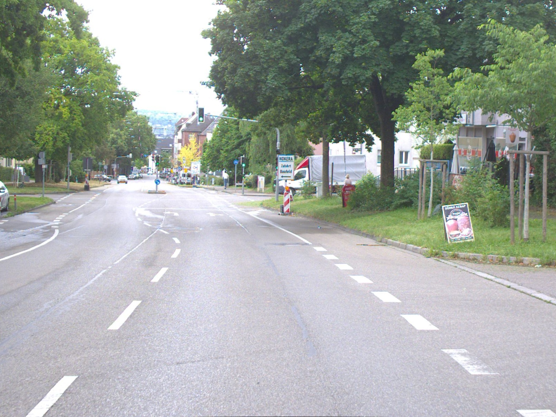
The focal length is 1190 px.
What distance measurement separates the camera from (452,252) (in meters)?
24.4

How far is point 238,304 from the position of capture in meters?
15.4

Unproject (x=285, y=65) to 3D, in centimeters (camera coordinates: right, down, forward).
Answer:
(27, -504, 4217)

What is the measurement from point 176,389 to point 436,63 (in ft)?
90.0

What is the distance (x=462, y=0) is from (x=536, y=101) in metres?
19.8

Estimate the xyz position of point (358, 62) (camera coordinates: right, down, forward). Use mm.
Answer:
(2812, -5040, 41447)

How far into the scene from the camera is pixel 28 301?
15.6m

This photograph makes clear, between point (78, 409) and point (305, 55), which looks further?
point (305, 55)

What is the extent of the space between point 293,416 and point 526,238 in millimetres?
17615

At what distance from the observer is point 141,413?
8.18m

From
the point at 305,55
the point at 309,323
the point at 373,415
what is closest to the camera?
the point at 373,415

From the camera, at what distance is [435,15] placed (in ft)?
135

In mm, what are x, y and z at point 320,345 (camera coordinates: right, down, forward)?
(417, 1325, 11626)

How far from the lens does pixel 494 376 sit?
384 inches

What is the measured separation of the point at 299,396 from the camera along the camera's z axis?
8.81 meters

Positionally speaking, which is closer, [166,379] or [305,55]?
[166,379]

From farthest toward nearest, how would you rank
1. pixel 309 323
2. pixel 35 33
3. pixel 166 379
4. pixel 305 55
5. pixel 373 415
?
1. pixel 305 55
2. pixel 35 33
3. pixel 309 323
4. pixel 166 379
5. pixel 373 415

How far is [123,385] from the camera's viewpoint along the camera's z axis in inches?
366

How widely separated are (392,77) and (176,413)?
3628 cm

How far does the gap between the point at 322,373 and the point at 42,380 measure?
2.28 m

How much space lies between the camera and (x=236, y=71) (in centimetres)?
4332

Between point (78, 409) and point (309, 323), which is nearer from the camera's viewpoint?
point (78, 409)

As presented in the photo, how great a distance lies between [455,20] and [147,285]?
2966cm
